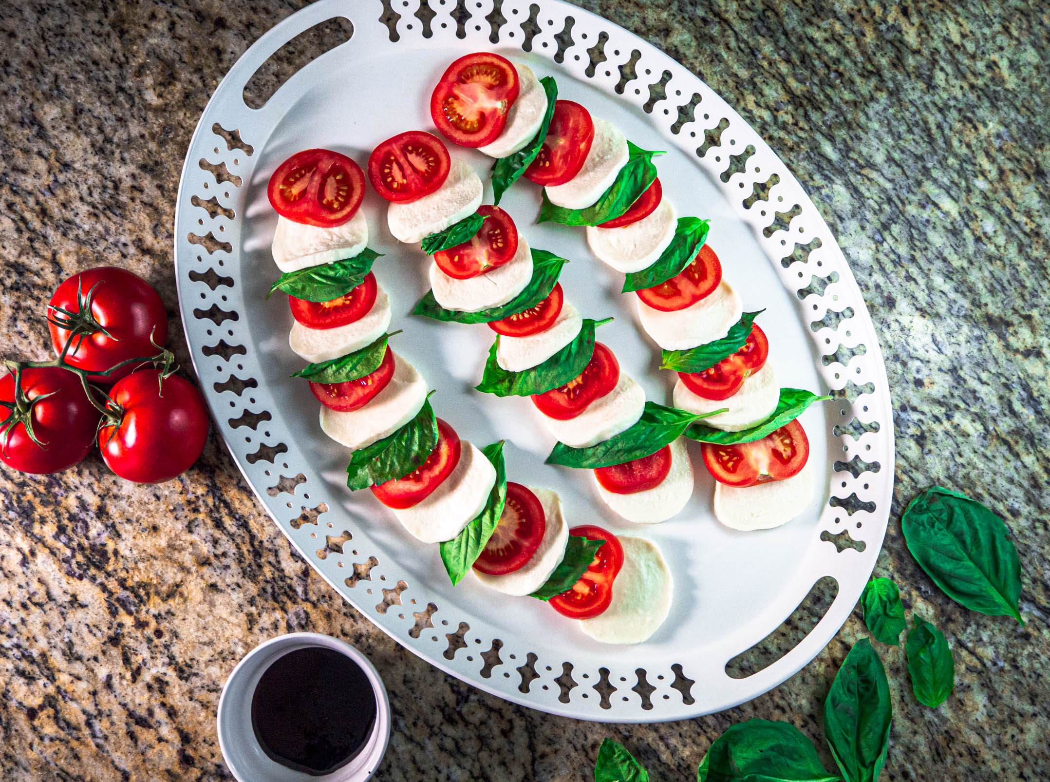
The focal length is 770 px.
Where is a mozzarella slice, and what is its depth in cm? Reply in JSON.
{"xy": [378, 410], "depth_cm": 40.9}
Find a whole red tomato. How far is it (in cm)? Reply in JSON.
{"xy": [106, 321], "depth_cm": 37.7}
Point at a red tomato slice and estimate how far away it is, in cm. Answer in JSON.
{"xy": [759, 457], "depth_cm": 44.6}
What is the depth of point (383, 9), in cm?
42.3
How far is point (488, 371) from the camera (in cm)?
42.6
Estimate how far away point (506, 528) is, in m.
0.42
